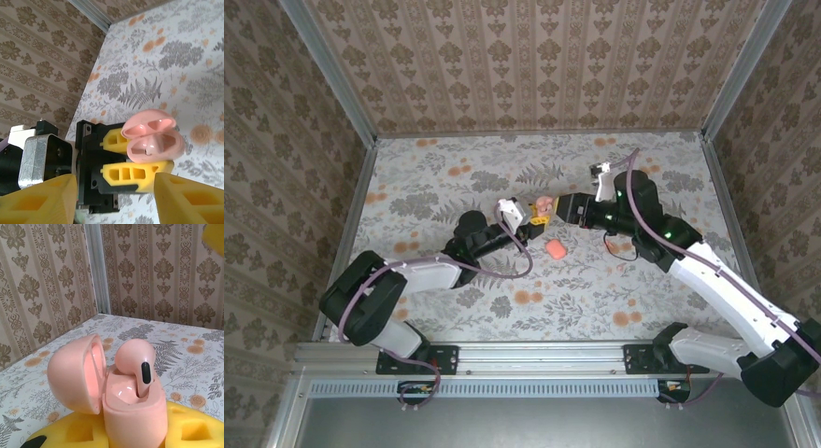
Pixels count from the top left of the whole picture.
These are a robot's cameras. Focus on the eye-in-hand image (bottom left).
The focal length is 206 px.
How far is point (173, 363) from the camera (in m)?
0.47
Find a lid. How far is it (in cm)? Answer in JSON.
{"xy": [76, 378], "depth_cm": 5.7}
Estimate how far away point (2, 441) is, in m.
0.32
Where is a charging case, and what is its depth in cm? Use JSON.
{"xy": [134, 420], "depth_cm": 5.6}
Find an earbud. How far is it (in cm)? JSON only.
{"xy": [136, 362], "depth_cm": 7.4}
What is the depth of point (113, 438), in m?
0.06
